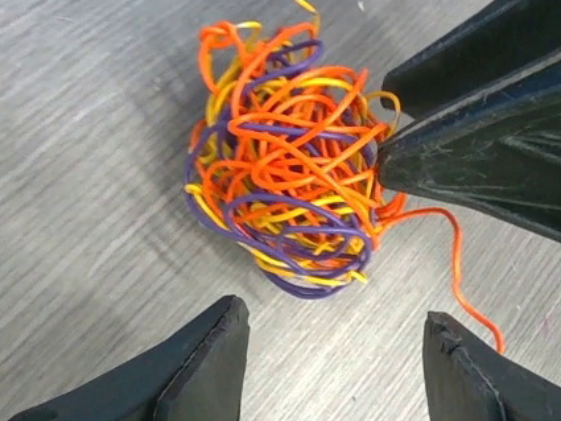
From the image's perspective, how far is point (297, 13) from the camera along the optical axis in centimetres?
22.5

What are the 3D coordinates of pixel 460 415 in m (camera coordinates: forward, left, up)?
(0.095, -0.032, -0.036)

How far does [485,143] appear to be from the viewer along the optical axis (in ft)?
0.481

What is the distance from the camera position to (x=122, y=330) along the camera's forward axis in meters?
0.188

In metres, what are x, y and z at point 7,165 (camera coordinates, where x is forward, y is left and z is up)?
(0.179, 0.080, 0.013)

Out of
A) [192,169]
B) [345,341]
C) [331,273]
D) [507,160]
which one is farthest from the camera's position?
[345,341]

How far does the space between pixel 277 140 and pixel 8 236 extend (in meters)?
0.086

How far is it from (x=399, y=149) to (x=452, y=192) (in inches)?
0.82

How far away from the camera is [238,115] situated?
0.163 meters

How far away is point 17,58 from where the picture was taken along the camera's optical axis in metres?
0.182

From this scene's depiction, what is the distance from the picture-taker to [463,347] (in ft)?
0.339

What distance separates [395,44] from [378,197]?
10.1 centimetres

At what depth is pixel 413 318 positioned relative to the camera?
0.239m

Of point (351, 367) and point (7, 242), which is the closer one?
point (7, 242)

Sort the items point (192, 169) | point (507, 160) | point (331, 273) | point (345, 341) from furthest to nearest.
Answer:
point (345, 341), point (192, 169), point (331, 273), point (507, 160)

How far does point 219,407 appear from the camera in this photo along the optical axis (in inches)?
4.64

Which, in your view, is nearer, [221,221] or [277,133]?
[277,133]

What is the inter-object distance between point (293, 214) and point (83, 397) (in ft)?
0.290

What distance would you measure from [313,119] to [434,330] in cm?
6.9

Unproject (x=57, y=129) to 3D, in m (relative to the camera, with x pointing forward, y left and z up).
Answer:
(0.185, 0.068, 0.024)

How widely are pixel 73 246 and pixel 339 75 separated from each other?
97 millimetres

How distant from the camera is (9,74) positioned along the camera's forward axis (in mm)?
181
